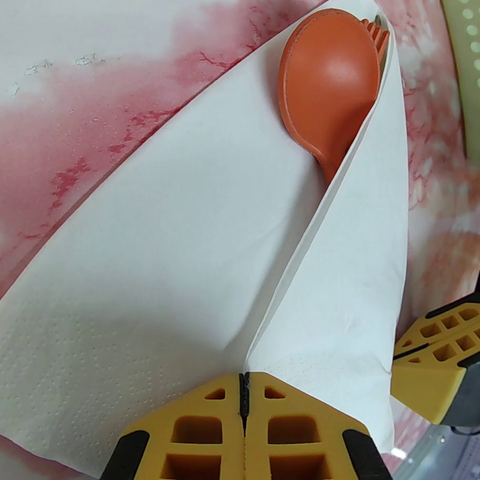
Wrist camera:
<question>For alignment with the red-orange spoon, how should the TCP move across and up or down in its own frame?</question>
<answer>3 cm right / 7 cm up</answer>
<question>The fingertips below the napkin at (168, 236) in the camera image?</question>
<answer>yes</answer>
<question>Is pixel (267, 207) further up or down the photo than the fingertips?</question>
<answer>up</answer>
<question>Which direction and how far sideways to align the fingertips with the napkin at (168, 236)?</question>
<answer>1 cm left</answer>
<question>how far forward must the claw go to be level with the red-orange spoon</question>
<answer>4 cm</answer>
